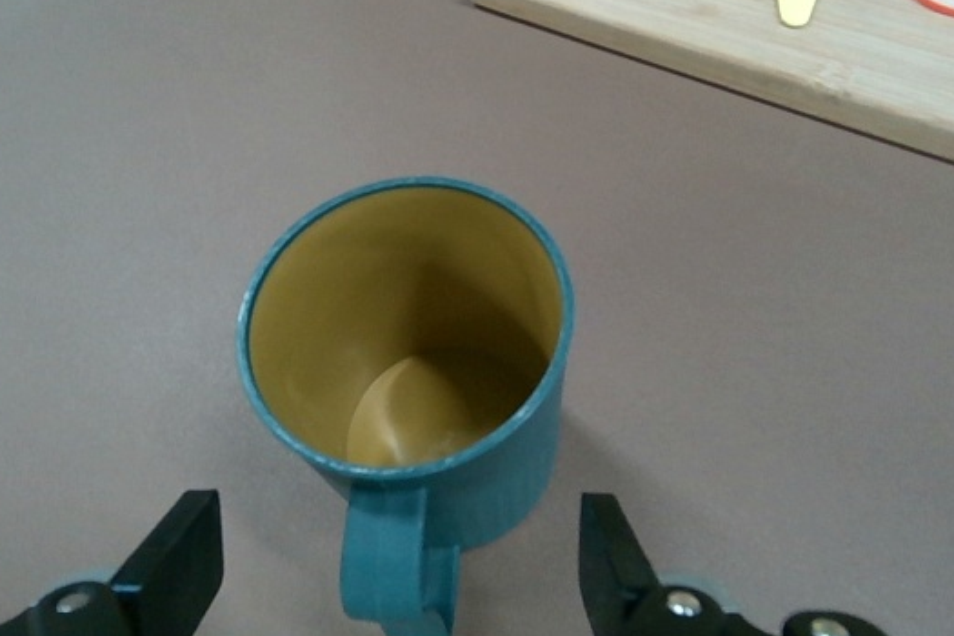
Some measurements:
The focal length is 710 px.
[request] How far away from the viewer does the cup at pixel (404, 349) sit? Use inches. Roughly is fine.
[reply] Around 10 inches.
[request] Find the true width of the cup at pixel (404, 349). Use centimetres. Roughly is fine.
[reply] Around 7 centimetres.
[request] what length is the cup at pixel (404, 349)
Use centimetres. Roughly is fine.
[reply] Around 12 centimetres.
